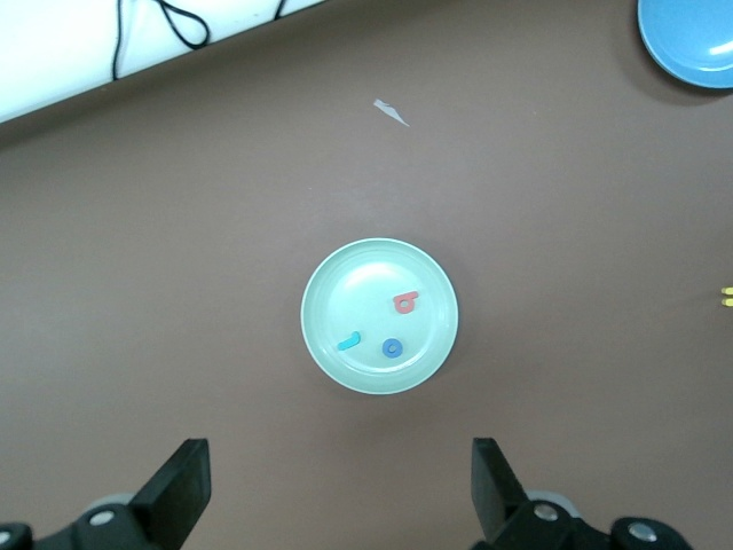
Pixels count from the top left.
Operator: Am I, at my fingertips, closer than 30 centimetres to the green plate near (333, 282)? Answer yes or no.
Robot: no
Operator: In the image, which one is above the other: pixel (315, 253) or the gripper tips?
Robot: pixel (315, 253)
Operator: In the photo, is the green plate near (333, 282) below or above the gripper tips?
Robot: above
